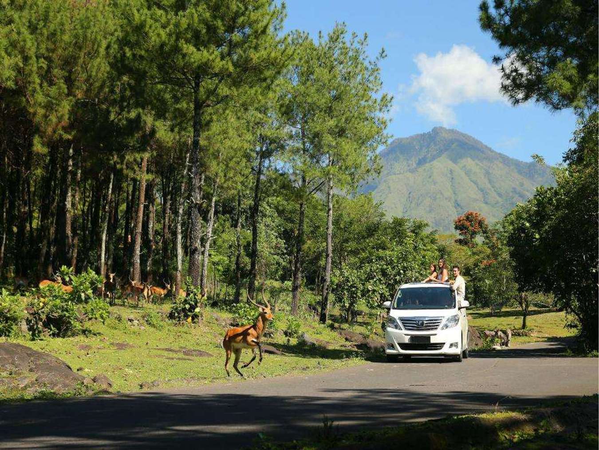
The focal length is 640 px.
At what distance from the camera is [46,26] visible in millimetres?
27047

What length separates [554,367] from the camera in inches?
591

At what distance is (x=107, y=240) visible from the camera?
42.8 metres

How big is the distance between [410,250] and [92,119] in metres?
25.9

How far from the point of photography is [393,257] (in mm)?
45469

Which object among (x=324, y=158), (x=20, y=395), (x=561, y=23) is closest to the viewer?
(x=20, y=395)

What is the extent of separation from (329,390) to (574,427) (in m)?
4.42

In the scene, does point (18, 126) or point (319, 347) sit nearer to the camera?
point (319, 347)

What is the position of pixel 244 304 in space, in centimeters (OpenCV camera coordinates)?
(-209, 304, 2452)

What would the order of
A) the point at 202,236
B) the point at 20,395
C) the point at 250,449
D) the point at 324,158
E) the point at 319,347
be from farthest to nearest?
the point at 202,236, the point at 324,158, the point at 319,347, the point at 20,395, the point at 250,449

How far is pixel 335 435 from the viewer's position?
616cm

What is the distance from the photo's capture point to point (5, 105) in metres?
28.6

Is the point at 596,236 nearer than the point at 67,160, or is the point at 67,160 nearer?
the point at 596,236

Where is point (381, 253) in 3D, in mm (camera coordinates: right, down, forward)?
(5977, 2106, 46844)

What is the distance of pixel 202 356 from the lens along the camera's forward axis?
1856 cm

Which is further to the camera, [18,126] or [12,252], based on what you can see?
[12,252]

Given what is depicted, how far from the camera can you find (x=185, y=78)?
2473 cm

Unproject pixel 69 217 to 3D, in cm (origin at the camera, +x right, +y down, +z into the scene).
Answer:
(-1029, -32, 2869)

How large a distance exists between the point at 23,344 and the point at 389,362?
9411 millimetres

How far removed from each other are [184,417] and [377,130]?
32.1 metres

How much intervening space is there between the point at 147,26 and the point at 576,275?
1746cm

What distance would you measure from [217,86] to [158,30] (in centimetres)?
303

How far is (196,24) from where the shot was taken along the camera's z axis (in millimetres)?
22938
